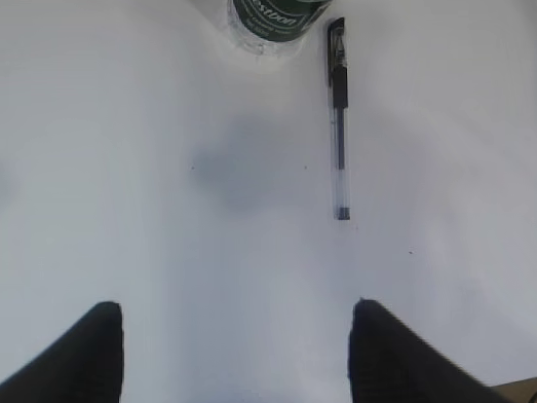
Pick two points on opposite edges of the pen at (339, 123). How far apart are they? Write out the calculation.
Actual span ≈ 14.9 cm
Opposite edges: (335, 21), (343, 219)
Span in pixels = √((343 − 335)² + (219 − 21)²) = 198 px
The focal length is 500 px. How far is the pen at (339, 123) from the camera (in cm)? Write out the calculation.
Distance = focal length × actual span ÷ span in pixels = 500 × 14.9 ÷ 198 = 37.6 cm
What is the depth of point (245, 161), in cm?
35.8
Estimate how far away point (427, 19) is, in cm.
40.4
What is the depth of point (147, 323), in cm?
33.1
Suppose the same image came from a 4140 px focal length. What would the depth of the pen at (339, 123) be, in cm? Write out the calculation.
Distance = focal length × actual span ÷ span in pixels = 4140 × 14.9 ÷ 198 = 311.5 cm
